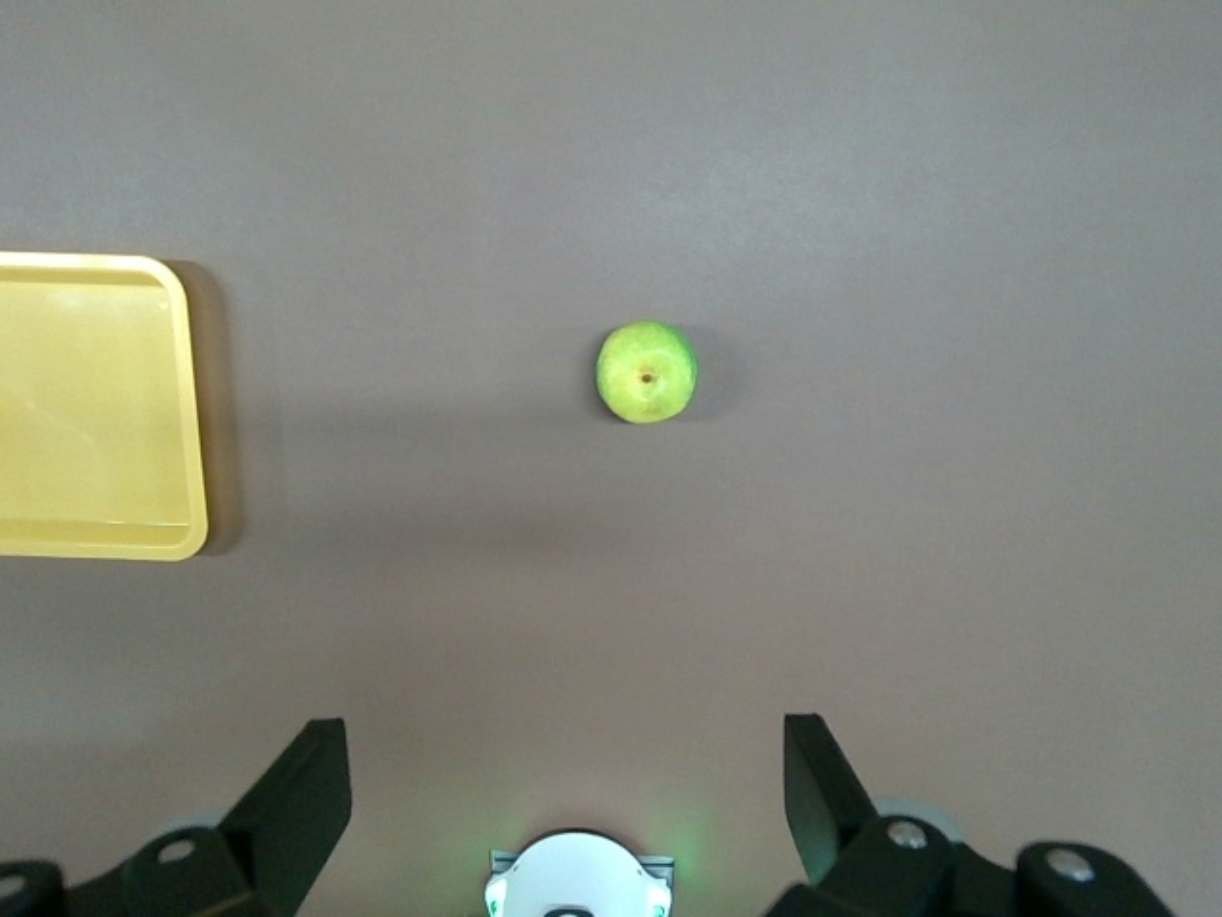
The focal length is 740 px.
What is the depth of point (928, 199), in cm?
59.4
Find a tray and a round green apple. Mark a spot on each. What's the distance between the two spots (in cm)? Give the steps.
Tray: at (100, 419), depth: about 65.5 cm
Round green apple: at (646, 358), depth: about 56.6 cm
Gap across the image: about 48.7 cm
Depth gap = 65.5 - 56.6 = 8.9 cm
Straight-line distance = sqrt(gap across the image^2 + depth gap^2) = sqrt(48.7^2 + 8.9^2) = 49.5 cm
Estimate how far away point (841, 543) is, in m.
0.663
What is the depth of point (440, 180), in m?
0.604
